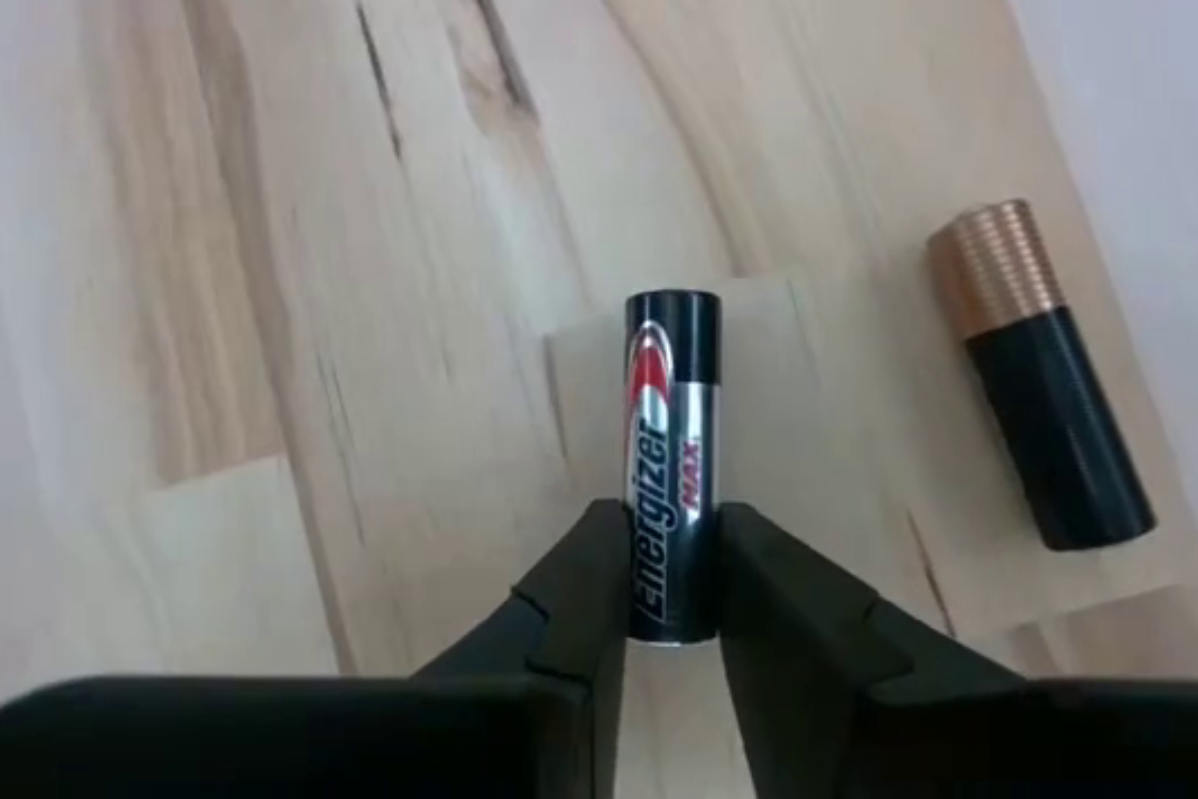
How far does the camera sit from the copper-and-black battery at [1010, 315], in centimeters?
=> 9.9 cm
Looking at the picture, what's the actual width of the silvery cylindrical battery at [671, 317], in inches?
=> 0.5 in
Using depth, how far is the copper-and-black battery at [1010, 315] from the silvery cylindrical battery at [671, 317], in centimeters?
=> 4.7 cm
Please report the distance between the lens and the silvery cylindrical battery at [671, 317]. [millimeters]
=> 99 mm
